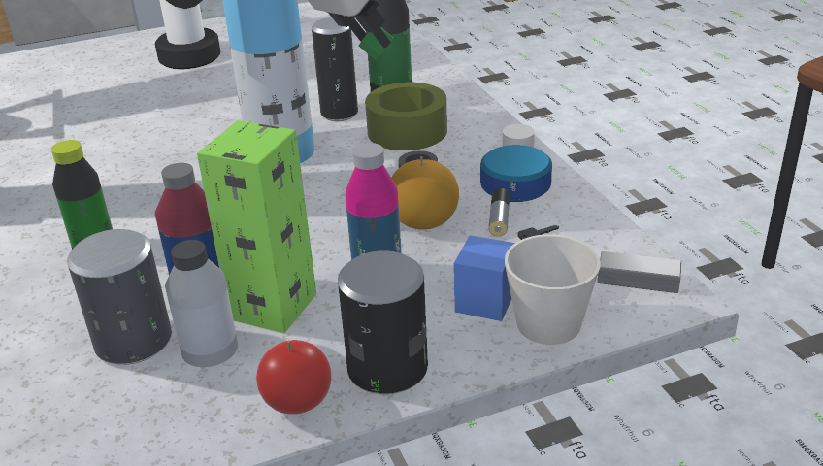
| Euclidean the key located at 535,231–the can located at 516,172 (millimetres) | 85 |
| point 154,399 depth value (millimetres) | 815 |
| more remote of point 408,114 and the block located at 482,279 | point 408,114 |
| camera range to the box located at 259,222 (millimetres) | 816 |
| far object the key located at 535,231 vs point 384,142 | point 384,142 |
| farther-by point 125,99 vs the can located at 516,172 (millimetres) | 300 |
| range to point 343,173 (millimetres) | 1142 |
